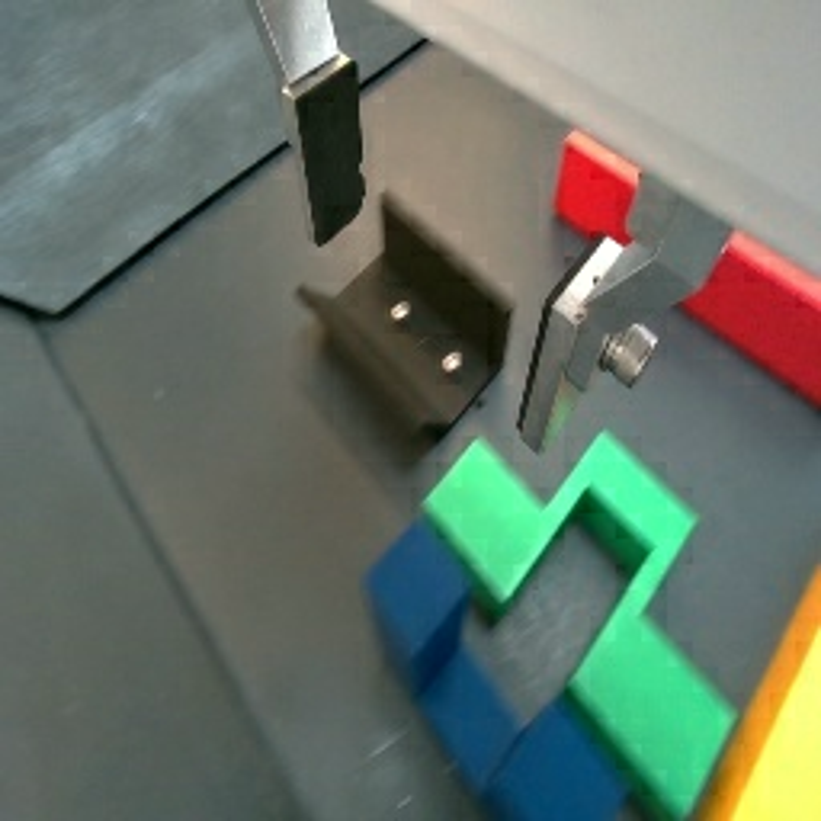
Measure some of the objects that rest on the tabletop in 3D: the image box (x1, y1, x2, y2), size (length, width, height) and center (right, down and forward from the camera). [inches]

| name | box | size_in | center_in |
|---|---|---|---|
| blue block | [366, 523, 468, 693] | [1.3, 1.3, 3.9] | [0.2, 3.1, 9.1] |
| black metal bracket | [298, 196, 513, 436] | [4.6, 3.4, 1.8] | [-0.2, -1.7, 13.5] |

